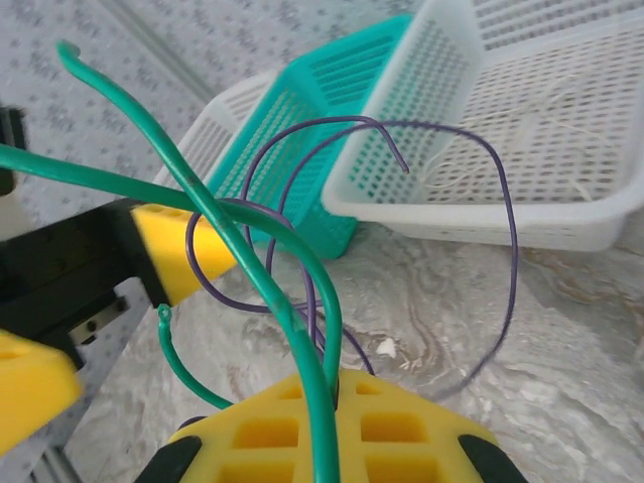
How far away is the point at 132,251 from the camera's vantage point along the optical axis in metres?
0.213

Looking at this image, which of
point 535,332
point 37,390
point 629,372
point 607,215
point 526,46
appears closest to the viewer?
point 37,390

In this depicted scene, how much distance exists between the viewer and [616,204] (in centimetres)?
21.0

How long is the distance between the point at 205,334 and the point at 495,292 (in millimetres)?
404

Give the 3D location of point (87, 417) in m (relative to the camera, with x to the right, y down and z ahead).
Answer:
(-0.388, 0.292, 0.645)

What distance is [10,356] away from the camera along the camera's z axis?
106 millimetres

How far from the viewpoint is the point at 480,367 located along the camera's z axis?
0.311 metres

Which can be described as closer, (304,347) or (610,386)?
(304,347)

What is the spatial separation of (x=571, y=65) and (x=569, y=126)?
93 mm

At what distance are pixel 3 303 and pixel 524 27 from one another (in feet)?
1.808

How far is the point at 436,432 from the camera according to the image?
63 millimetres

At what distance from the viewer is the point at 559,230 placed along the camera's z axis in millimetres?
269

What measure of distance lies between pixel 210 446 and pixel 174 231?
0.494 feet

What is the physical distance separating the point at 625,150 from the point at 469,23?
26.2 centimetres

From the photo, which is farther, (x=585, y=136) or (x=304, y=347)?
(x=585, y=136)

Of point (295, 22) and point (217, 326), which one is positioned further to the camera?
point (295, 22)

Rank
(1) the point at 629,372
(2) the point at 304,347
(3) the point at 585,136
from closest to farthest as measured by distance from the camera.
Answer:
(2) the point at 304,347 → (1) the point at 629,372 → (3) the point at 585,136

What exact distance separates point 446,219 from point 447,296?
0.368 feet

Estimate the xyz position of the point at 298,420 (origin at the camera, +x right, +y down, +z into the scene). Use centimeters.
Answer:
(-0.4, 3.2, 7.0)

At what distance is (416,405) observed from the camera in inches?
2.84

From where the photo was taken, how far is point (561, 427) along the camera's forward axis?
257 millimetres

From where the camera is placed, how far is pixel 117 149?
750mm

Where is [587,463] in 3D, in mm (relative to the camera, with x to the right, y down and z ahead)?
(164, 137, 240)
